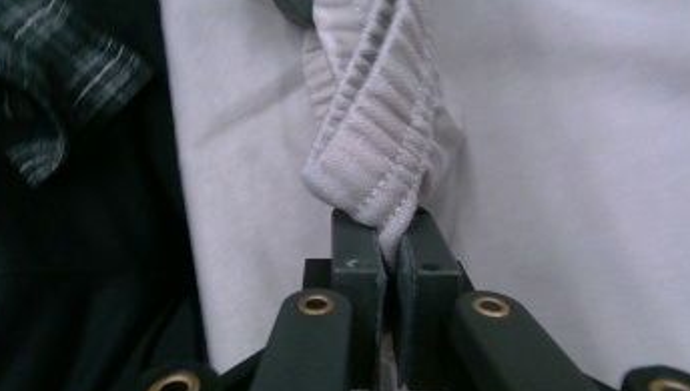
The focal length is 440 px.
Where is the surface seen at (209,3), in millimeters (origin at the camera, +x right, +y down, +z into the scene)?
(-49, -69, 157)

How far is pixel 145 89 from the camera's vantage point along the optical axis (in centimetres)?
25.6

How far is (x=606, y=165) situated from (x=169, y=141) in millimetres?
227

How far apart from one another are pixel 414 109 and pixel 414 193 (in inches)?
0.66

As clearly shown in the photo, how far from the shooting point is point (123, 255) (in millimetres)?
240

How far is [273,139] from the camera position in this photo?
13.9 centimetres

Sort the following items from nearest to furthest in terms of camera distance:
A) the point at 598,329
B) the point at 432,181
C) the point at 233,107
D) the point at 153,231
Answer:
the point at 432,181
the point at 598,329
the point at 233,107
the point at 153,231

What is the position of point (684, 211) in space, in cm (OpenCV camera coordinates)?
(10.1, 0.5, 13.1)

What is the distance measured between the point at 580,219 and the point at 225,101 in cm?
11.6

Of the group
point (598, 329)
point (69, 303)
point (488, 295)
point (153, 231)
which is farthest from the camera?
point (153, 231)

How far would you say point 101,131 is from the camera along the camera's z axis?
249mm

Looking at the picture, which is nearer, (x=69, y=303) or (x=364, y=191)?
(x=364, y=191)

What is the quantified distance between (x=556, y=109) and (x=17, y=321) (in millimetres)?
243

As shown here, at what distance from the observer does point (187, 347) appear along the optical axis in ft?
0.77

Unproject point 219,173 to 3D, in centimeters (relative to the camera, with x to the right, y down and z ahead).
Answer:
(-3.8, -0.7, 13.1)

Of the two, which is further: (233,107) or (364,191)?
(233,107)

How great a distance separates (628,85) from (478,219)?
2.86 inches

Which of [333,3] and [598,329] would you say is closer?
[333,3]

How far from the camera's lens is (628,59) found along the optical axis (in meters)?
0.15

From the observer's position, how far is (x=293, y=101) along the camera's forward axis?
0.477 feet

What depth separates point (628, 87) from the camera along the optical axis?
149mm

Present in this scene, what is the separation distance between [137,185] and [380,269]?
0.22 m

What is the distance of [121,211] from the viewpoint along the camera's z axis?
246mm
